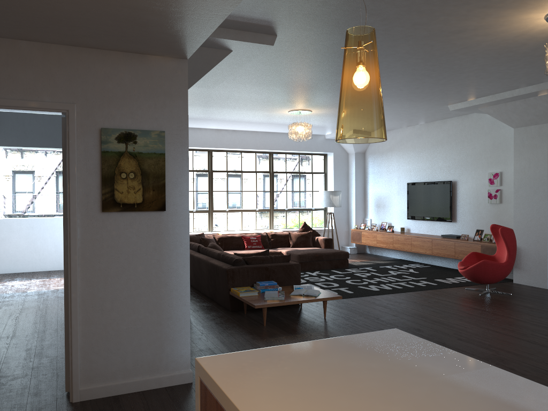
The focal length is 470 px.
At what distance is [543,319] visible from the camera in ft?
18.1

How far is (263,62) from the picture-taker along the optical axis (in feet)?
18.0

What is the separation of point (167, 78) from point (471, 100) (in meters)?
5.77

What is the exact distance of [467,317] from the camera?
221 inches

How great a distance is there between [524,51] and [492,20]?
1.18m

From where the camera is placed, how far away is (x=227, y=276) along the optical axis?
5.90 metres

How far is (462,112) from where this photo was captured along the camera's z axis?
8784 millimetres

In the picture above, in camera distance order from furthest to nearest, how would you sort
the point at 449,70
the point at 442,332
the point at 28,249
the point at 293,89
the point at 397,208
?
the point at 397,208 > the point at 28,249 > the point at 293,89 > the point at 449,70 > the point at 442,332

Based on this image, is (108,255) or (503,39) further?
(503,39)

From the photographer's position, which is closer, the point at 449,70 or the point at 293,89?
the point at 449,70

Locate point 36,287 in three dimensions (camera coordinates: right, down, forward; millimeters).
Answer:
(-3858, 1324, 7697)

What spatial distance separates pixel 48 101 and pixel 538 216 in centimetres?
709

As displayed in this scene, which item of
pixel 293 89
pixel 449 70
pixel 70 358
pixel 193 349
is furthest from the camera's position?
pixel 293 89

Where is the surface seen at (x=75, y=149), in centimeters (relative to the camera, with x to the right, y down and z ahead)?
(-139, -39, 332)

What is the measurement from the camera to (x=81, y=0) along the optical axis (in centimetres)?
255

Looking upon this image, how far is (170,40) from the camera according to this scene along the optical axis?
3.21 meters

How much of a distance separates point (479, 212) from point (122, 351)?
24.1 feet

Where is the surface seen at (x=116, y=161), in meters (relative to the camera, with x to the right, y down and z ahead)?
(-1.13, -0.31, 3.42)

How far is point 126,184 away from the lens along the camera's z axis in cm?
345

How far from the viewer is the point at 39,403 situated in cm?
332

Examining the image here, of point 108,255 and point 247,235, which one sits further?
point 247,235

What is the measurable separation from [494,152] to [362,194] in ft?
13.2

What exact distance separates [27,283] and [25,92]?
5.77 meters
